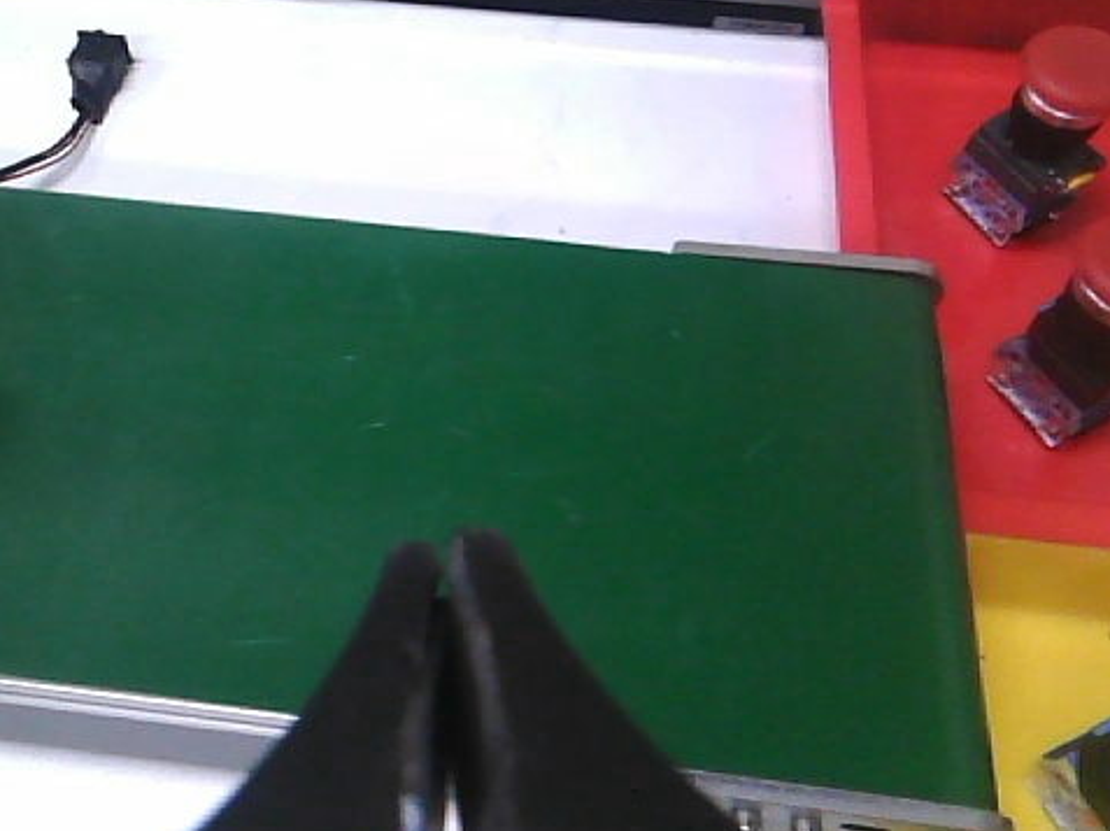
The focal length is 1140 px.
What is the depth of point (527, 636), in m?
0.09
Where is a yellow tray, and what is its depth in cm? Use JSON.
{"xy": [1083, 627], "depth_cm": 34.4}
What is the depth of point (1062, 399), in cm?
36.1
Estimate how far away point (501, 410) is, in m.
0.32
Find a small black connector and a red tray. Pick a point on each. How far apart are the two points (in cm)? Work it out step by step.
Small black connector: pixel (101, 61), depth ≈ 47.0 cm
Red tray: pixel (927, 29), depth ≈ 46.8 cm
Offset across the image ≈ 33.6 cm
Depth offset = 47.0 - 46.8 = 0.2 cm
Distance = sqrt(offset across the image^2 + depth offset^2) = sqrt(33.6^2 + 0.2^2) = 33.6 cm
